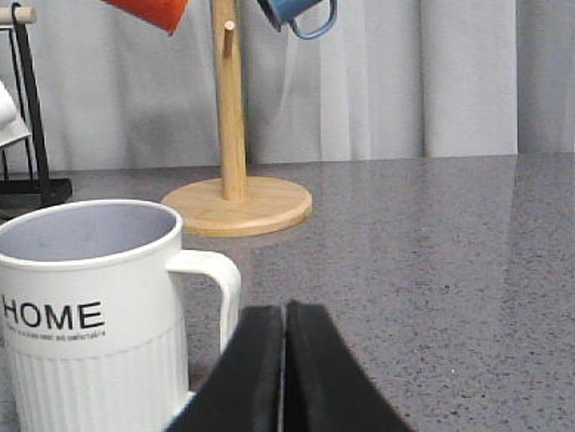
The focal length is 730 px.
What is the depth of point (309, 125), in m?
0.747
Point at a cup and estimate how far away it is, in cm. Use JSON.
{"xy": [89, 302], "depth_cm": 27.9}
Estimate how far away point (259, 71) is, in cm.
72.8
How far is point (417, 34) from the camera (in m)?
0.723
